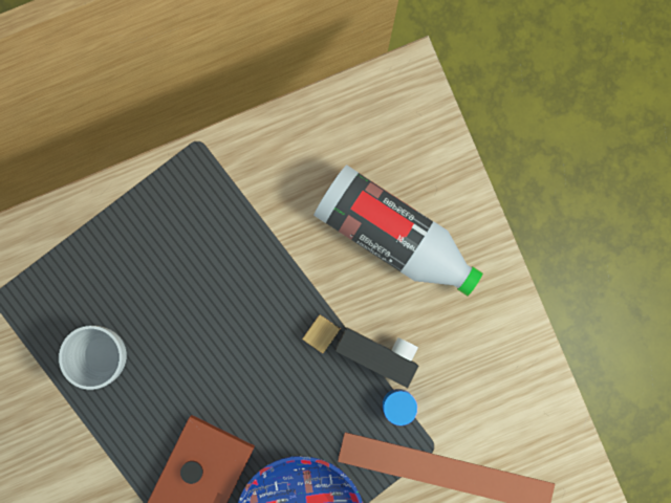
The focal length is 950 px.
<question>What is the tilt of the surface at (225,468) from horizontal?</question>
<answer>0°</answer>
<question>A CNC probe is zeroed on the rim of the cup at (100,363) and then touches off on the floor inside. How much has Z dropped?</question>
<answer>51 mm</answer>
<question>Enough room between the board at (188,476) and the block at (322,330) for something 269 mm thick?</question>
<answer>no</answer>
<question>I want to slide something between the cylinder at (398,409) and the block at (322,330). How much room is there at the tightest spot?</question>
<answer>81 mm</answer>
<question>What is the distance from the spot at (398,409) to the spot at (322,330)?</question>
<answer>115 mm</answer>
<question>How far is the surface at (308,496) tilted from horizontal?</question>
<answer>0°</answer>
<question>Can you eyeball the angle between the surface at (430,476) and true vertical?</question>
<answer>90°</answer>
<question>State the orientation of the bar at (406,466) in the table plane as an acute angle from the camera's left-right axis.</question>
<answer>14°</answer>
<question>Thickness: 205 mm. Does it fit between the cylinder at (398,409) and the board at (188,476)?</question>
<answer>no</answer>
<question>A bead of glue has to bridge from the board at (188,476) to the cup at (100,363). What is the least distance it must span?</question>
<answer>86 mm</answer>
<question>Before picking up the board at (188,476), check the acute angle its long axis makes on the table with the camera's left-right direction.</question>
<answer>64°</answer>
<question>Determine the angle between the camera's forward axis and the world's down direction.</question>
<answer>3°</answer>
